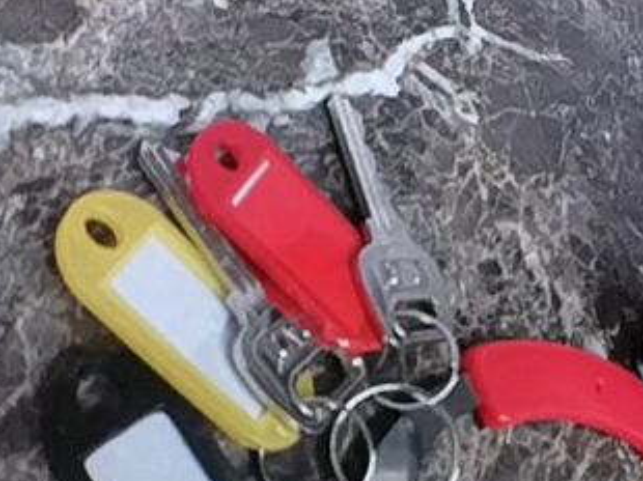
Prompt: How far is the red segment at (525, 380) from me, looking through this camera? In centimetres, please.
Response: Estimated at 14.2 centimetres.

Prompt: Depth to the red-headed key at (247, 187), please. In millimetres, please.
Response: Its depth is about 114 millimetres.

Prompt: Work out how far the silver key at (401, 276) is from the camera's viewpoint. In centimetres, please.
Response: Looks like 13.2 centimetres.

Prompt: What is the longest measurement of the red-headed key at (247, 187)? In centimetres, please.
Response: I'd put the red-headed key at (247, 187) at 4.8 centimetres.

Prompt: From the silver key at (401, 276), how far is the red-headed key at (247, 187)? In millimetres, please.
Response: Estimated: 34 millimetres.

